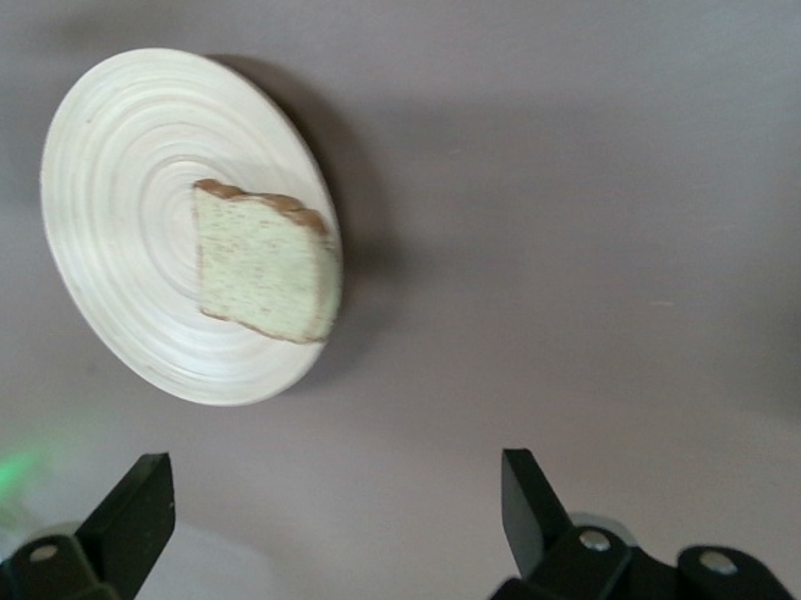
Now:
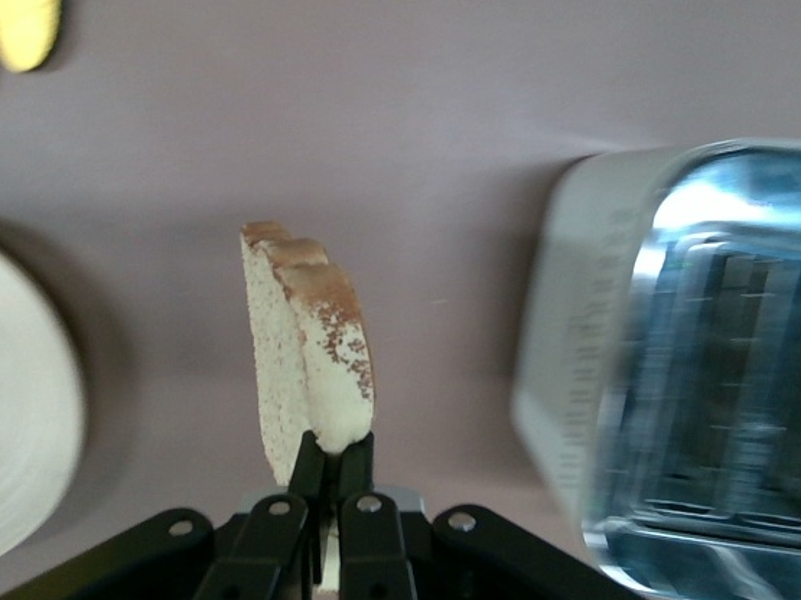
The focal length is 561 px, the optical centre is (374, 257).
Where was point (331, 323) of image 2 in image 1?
moved
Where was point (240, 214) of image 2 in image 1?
[530, 51]
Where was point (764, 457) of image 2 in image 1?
out of view
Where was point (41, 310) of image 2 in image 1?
[302, 162]
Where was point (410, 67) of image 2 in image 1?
out of view
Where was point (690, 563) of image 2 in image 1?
out of view
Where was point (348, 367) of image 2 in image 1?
moved
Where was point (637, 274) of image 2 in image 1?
out of view
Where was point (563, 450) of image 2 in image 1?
out of view
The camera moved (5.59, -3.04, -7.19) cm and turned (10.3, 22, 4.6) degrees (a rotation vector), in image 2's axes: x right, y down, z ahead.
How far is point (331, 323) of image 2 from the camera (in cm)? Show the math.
Same point in image 1: it moved, so can't triangulate
Depth by eye ≈ 14.2 cm
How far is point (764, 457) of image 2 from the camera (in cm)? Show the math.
Same point in image 1: out of view, so can't triangulate
Depth by eye ≈ 29.5 cm
